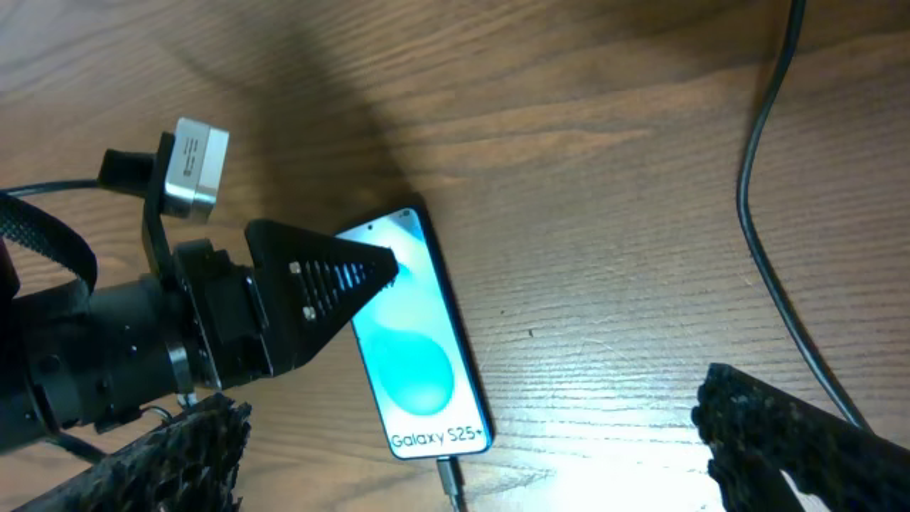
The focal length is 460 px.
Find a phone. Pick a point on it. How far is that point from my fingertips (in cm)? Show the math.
Where the fingertips would meet: pixel (449, 423), depth ≈ 9.5 cm
Phone: pixel (408, 329), depth ≈ 29.0 cm
Forward = object depth - fingertip depth = 29.0 - 9.5 = 19.5 cm
Right of the fingertips ≈ -2.6 cm
Down from the fingertips ≈ 1.2 cm
Distance = √(forward² + right² + down²) = √(19.5² + (-2.6)² + 1.2²) = 19.7 cm
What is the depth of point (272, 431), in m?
0.363
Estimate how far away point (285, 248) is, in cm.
20.3
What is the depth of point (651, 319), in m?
0.237
